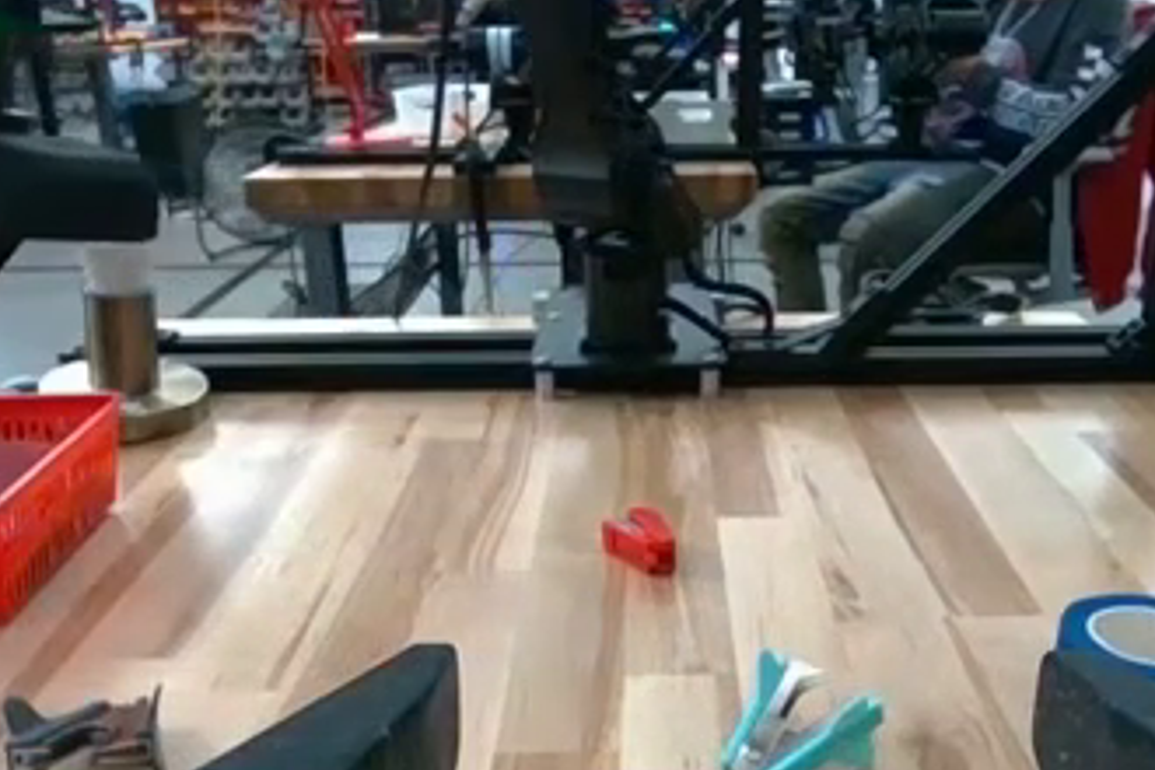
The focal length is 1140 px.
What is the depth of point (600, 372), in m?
0.736
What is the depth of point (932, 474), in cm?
61.8
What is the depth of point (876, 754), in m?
0.394
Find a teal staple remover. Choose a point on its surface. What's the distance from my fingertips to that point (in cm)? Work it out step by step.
Where the fingertips would meet: at (757, 725), depth ~ 11.0 cm
Teal staple remover: at (778, 747), depth ~ 38.9 cm
Forward = object depth - fingertip depth = 38.9 - 11.0 = 27.9 cm
Right of the fingertips ~ 3.3 cm
Down from the fingertips ~ 5.6 cm
Total distance = sqrt(forward**2 + right**2 + down**2) = sqrt(27.9**2 + 3.3**2 + 5.6**2) = 28.6 cm
